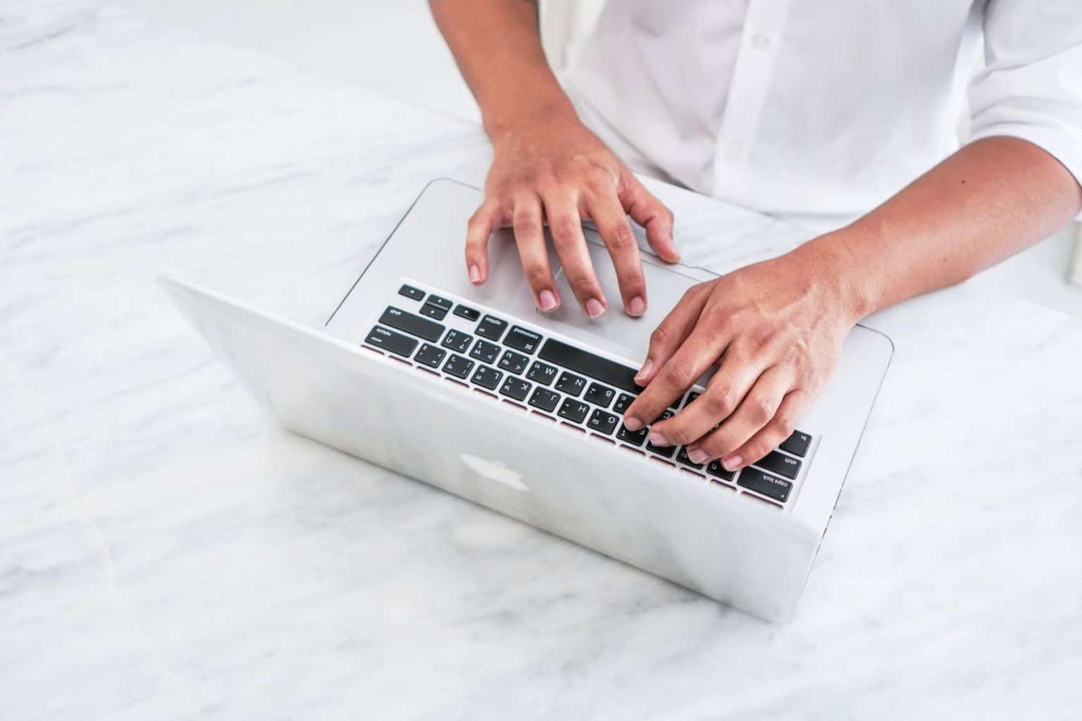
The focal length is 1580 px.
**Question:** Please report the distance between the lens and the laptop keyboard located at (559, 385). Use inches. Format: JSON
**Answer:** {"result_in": 34}

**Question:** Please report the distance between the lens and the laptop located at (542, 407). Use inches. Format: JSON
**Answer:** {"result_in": 34}

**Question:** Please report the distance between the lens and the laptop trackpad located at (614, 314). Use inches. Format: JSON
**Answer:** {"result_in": 36}

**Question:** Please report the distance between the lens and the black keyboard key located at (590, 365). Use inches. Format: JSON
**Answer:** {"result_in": 35}

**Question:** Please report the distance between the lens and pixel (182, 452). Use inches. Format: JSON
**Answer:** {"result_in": 36}

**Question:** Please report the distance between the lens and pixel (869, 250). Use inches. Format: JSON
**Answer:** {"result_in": 36}

